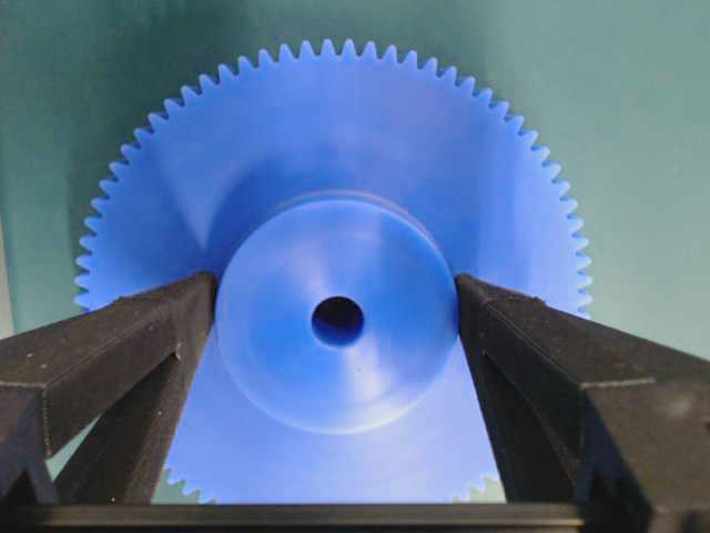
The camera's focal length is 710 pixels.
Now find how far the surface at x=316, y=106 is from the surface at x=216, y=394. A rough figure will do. That's roughly 7 cm.
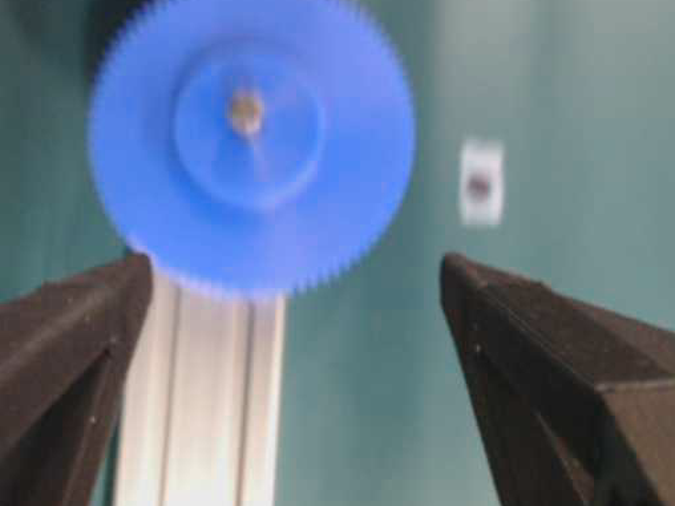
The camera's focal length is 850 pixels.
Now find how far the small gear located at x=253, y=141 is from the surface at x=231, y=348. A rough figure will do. That's roughly 9 cm.
